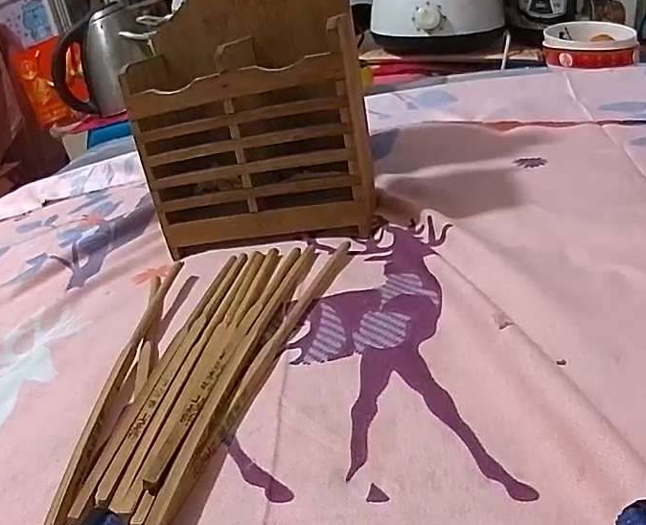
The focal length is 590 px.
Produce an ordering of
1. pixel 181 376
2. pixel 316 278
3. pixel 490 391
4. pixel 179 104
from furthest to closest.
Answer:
pixel 179 104 > pixel 316 278 > pixel 181 376 > pixel 490 391

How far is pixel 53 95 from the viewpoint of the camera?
198.3 centimetres

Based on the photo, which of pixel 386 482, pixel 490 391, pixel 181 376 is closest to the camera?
pixel 386 482

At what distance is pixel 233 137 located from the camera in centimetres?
36.0

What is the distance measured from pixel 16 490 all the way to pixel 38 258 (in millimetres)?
277

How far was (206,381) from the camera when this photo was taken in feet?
0.837

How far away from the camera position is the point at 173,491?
198 mm

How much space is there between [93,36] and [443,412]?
1.087 m

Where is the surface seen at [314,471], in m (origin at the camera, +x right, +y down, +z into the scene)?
(-0.004, 0.075, 0.203)

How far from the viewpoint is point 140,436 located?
0.232m

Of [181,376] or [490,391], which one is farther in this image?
[181,376]

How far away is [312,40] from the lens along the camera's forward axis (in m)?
0.379

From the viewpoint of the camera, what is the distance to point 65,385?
0.940 ft

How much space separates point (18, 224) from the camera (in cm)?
58.9

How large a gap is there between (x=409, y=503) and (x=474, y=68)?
2.748ft

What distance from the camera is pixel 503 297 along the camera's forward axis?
0.270 metres

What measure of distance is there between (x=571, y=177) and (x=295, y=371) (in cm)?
24.9

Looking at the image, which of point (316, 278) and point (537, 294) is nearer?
point (537, 294)

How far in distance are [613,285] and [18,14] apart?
2637 mm

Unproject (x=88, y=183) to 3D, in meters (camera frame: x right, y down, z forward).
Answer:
(-0.270, -0.096, 0.640)

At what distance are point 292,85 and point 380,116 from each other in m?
0.258

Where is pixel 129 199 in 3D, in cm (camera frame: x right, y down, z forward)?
(-18.5, -6.3, 54.3)

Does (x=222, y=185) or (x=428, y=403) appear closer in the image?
(x=428, y=403)
